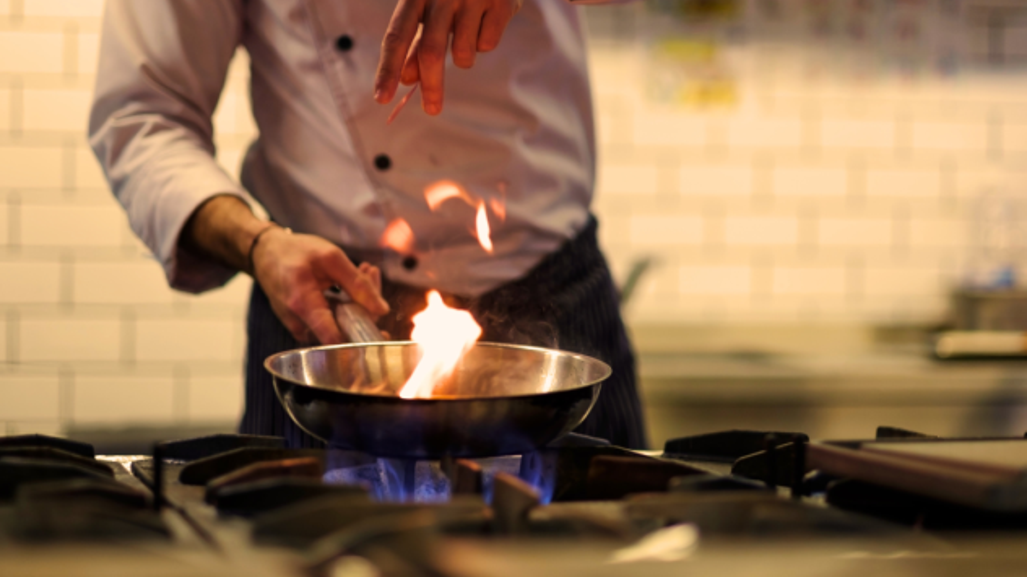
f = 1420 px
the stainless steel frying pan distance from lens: 99.8 cm
